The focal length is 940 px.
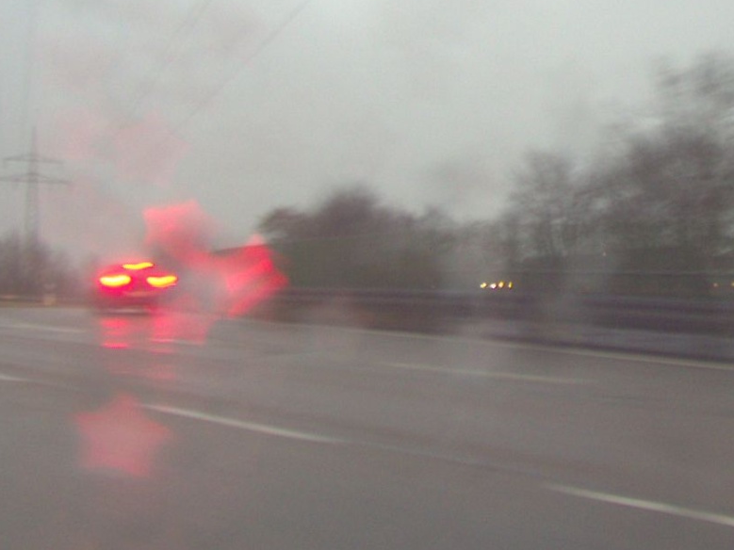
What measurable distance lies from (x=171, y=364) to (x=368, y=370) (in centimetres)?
291

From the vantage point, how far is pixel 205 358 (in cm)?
1416

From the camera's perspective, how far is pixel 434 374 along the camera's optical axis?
1146cm

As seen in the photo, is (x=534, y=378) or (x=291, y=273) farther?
(x=291, y=273)

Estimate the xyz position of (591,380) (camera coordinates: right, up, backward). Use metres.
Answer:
(2.58, -1.18, -10.59)

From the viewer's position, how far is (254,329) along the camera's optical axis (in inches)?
1034

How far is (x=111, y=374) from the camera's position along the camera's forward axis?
12.6 m

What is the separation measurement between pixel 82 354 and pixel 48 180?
23899 mm

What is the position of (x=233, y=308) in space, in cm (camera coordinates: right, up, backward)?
(-391, -96, -2950)

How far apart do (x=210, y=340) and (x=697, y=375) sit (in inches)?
374

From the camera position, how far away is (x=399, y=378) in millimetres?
11295

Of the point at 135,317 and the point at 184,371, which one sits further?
the point at 135,317

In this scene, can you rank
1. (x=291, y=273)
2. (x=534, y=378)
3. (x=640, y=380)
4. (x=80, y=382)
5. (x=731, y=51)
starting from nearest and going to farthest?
(x=640, y=380) < (x=534, y=378) < (x=80, y=382) < (x=291, y=273) < (x=731, y=51)

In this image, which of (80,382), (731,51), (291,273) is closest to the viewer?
(80,382)

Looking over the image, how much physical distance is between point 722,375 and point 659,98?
26.8 metres

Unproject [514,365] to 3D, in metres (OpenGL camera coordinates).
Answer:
(1.93, -1.15, -12.09)

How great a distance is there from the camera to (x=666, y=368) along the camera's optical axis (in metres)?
11.4

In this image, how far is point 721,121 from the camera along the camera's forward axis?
30.0m

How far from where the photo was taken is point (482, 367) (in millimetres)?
12108

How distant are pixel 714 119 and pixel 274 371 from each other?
22776 millimetres

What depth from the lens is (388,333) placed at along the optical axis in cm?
1823

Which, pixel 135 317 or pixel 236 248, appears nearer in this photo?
pixel 135 317

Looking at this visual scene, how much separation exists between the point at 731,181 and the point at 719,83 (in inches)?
273
